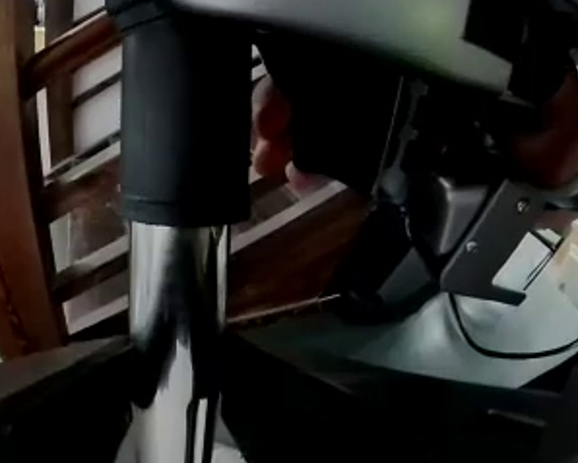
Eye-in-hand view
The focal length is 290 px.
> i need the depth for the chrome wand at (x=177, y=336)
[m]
roughly 0.081 m
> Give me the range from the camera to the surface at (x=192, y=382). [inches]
roughly 3.4 in
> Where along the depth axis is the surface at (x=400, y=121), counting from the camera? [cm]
roughly 12.7 cm
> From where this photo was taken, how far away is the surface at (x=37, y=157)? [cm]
roughly 32.6 cm
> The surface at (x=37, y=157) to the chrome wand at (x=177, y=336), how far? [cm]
roughly 44.7 cm
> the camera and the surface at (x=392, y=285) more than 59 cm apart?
yes
